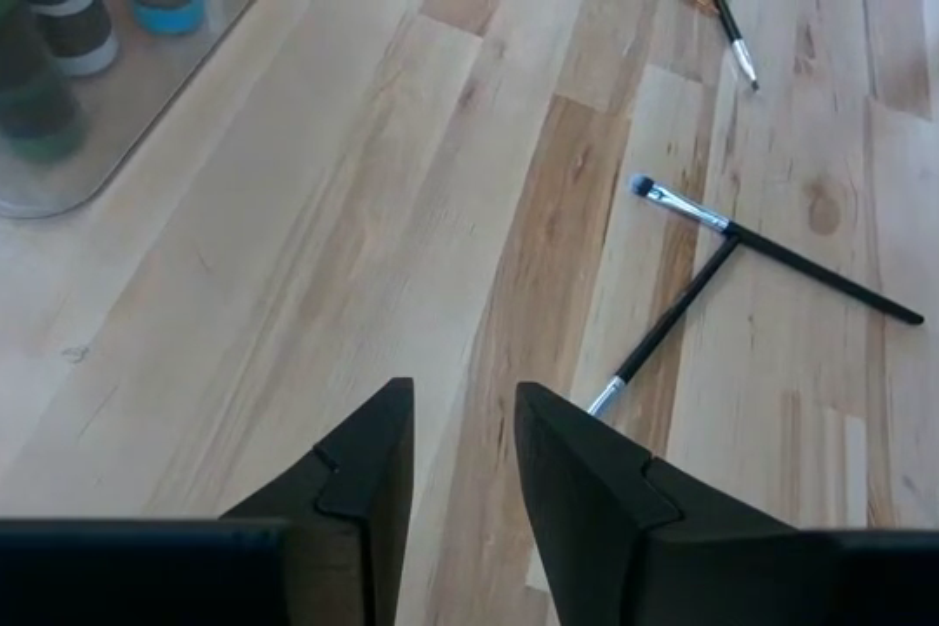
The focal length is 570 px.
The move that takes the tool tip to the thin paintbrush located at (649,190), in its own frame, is 0.10 m right, 0.02 m up and 0.18 m forward.
